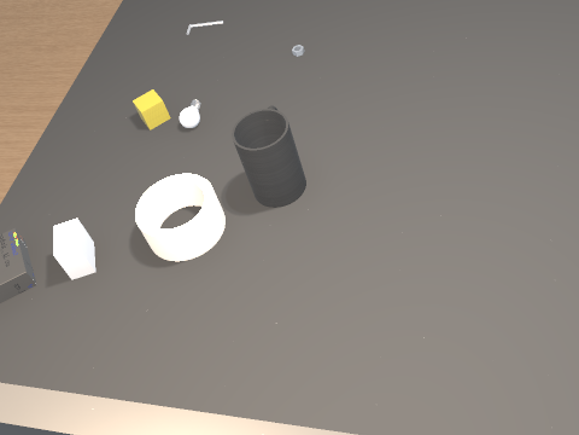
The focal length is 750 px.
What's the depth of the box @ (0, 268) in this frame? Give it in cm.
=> Maybe 93.6 centimeters.
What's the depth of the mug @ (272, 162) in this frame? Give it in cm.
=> Maybe 87.9 centimeters.
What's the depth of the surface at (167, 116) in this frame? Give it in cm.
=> Maybe 109.2 centimeters.
